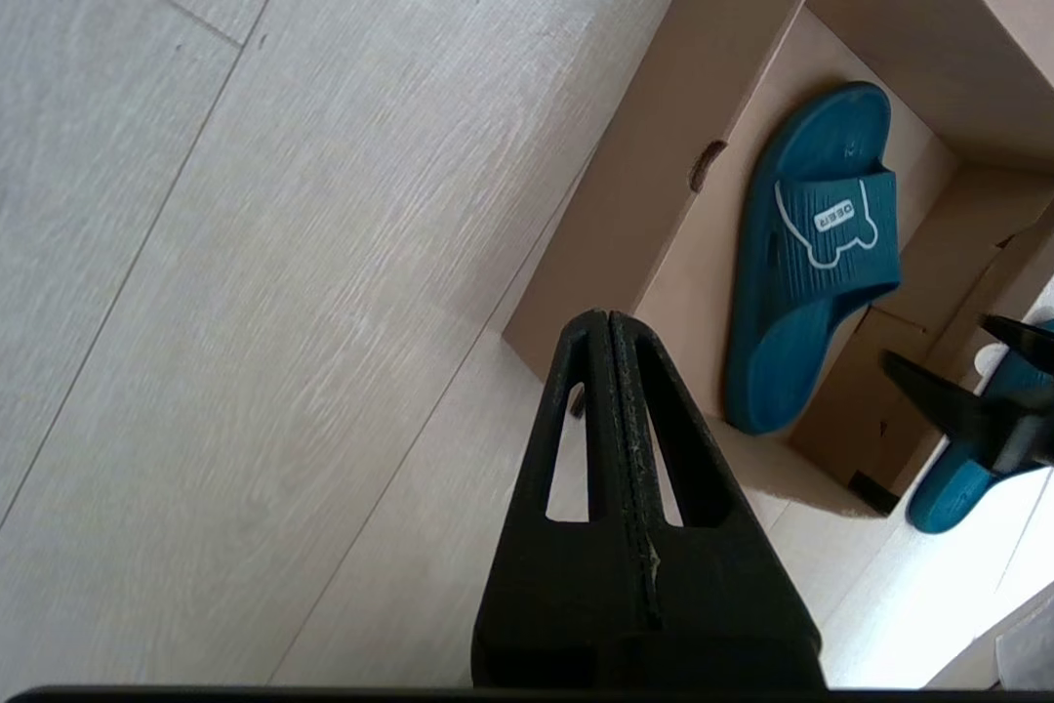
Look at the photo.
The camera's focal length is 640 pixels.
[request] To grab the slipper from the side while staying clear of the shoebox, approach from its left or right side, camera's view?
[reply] Left.
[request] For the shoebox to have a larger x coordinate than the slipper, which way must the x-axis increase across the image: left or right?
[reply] Right.
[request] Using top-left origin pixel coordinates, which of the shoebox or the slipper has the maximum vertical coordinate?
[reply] The slipper.
